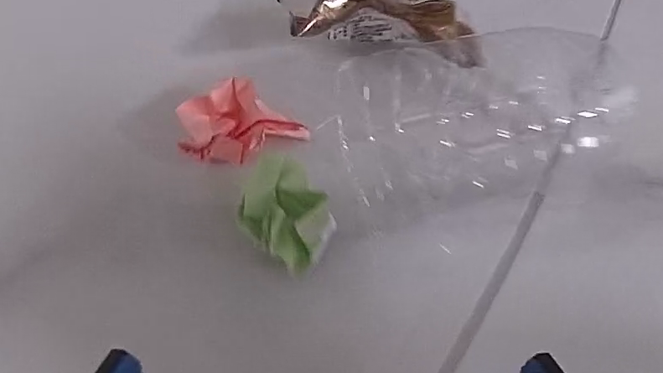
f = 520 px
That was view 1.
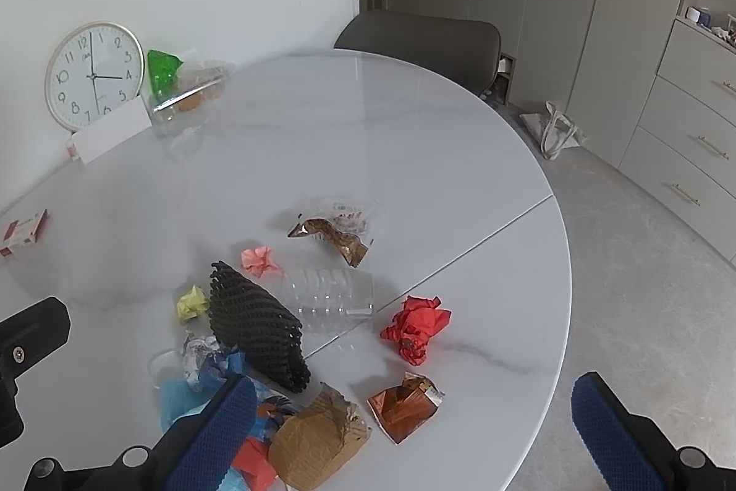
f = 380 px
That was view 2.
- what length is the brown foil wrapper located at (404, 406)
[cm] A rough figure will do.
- ~6 cm
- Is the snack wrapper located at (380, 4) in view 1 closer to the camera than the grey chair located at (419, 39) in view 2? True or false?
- true
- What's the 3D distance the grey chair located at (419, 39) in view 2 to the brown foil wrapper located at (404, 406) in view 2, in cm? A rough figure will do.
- ~92 cm
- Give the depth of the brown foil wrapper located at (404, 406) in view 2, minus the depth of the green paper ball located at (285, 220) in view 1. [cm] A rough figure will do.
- 15 cm
